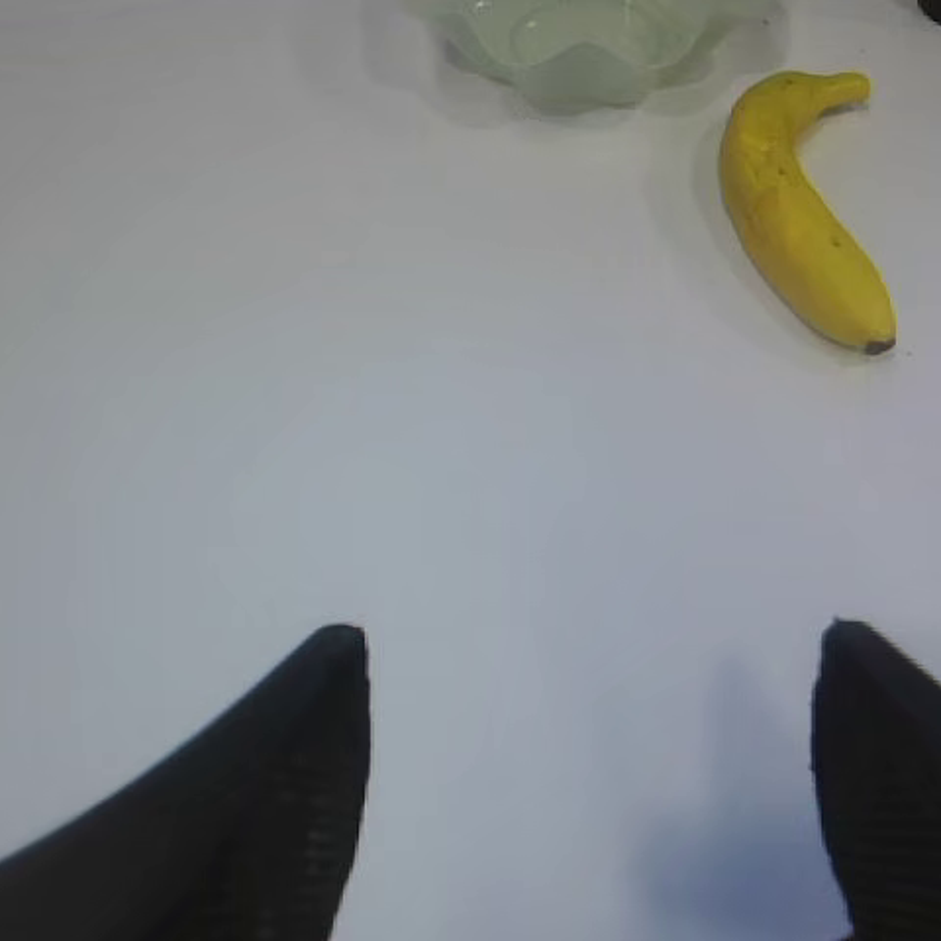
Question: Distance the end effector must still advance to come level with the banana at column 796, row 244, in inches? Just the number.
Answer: 13.2

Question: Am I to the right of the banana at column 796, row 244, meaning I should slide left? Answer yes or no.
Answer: no

